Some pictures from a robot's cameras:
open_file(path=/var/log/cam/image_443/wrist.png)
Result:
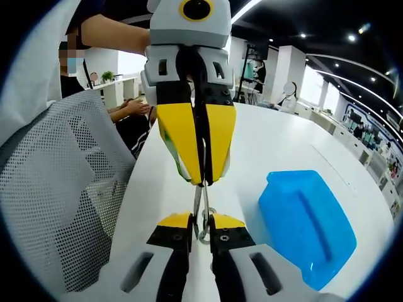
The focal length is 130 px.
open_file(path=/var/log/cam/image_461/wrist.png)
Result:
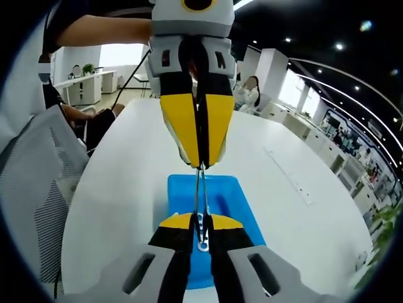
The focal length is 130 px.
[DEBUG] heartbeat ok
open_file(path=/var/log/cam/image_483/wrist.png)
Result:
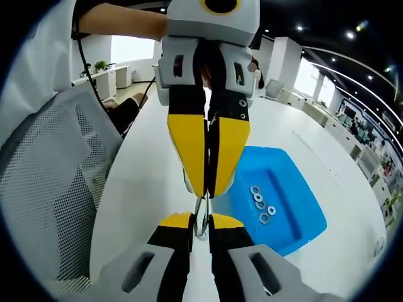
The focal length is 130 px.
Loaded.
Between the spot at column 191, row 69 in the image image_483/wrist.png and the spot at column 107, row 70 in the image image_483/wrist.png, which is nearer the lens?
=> spot at column 191, row 69 in the image image_483/wrist.png
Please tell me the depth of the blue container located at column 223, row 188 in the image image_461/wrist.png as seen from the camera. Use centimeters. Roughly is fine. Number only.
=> 24
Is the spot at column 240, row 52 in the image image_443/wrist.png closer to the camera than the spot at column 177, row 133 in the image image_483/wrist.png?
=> no
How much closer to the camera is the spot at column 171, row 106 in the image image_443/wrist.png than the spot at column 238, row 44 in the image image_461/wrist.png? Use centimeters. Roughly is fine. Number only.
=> 128
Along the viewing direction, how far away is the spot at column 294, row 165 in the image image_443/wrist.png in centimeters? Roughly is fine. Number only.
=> 27
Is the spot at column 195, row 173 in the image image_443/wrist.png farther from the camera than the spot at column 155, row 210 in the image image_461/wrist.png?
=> no
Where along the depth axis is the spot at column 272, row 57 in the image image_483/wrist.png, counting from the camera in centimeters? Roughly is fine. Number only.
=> 304
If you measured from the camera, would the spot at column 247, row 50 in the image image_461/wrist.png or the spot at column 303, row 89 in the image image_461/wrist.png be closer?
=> spot at column 247, row 50 in the image image_461/wrist.png
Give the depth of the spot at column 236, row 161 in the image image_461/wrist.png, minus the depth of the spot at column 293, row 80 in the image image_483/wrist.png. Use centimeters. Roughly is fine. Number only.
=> -271
